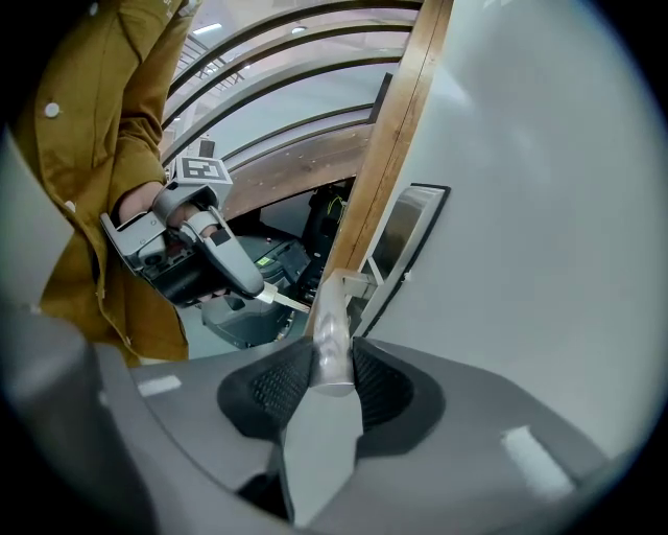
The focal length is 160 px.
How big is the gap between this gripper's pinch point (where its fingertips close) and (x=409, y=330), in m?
0.067

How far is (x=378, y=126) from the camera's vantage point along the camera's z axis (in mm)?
387

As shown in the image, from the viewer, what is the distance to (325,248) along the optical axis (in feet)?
4.001

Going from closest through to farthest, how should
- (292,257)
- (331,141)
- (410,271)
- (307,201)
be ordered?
(410,271) < (331,141) < (292,257) < (307,201)

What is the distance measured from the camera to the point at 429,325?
9.4 cm

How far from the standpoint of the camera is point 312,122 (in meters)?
1.406

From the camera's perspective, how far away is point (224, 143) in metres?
1.341

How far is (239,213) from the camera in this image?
68.4 cm

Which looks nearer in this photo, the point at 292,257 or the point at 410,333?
the point at 410,333

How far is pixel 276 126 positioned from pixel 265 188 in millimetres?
1358

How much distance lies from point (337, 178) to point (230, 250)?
1.894ft

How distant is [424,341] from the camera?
0.093m

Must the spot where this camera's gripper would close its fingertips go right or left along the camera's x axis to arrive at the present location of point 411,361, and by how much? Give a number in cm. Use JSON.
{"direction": "right", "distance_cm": 4.7}

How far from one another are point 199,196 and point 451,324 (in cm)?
24.7

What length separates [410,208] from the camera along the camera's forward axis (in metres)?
0.141

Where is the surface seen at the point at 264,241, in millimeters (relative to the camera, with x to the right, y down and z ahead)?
(-390, -135, 838)

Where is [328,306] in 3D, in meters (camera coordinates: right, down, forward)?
(-0.005, 0.035, 0.132)

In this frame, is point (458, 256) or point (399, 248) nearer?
point (458, 256)

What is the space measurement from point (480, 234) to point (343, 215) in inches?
20.36

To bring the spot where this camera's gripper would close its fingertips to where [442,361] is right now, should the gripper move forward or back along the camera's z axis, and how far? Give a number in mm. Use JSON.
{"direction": "back", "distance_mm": 42}

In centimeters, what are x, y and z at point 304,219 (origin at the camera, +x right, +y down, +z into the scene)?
(-26.2, -40.1, 133.5)

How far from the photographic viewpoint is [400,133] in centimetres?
38.7

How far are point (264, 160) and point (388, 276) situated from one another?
0.710m

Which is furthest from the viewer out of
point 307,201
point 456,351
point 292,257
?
point 307,201

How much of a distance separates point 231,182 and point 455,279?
0.244 metres

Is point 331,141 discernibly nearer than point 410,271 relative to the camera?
No

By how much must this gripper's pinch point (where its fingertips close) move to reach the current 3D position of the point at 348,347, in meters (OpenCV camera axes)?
(0.017, 0.007, 0.003)
